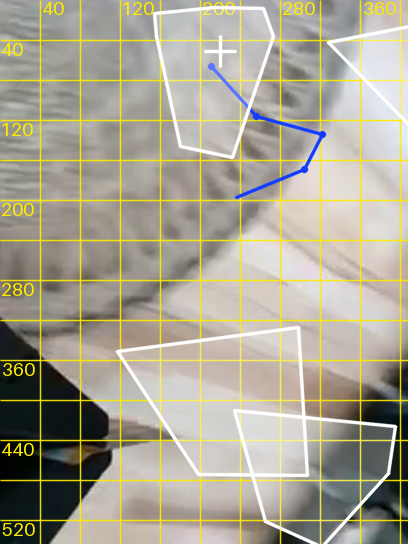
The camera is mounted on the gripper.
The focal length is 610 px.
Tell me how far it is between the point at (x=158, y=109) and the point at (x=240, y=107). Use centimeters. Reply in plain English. Approximately 5.0 cm.
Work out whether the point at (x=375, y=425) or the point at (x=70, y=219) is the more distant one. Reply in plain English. The farther one is the point at (x=375, y=425).
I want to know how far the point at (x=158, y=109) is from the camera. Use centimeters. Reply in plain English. About 31.6 cm.
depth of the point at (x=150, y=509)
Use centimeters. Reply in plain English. 46.3 cm, roughly.
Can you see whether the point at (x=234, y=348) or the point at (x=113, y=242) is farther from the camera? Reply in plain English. The point at (x=234, y=348) is further.
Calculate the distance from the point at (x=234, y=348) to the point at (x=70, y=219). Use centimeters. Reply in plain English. Roughly 16.9 cm in a straight line.
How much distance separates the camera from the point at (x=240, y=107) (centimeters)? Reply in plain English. Roughly 34.3 cm from the viewpoint.
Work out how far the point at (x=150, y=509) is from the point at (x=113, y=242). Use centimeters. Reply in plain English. ~24.3 cm
